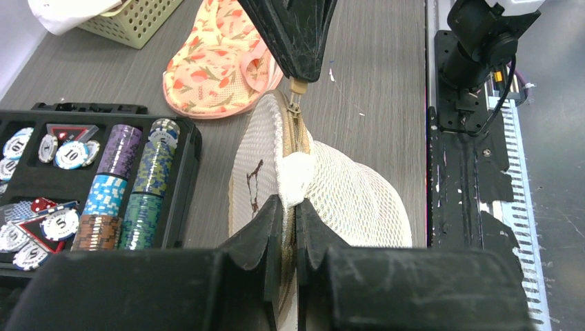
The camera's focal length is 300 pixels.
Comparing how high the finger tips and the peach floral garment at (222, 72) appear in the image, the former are lower.
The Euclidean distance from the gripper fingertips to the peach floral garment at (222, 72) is 37 centimetres.
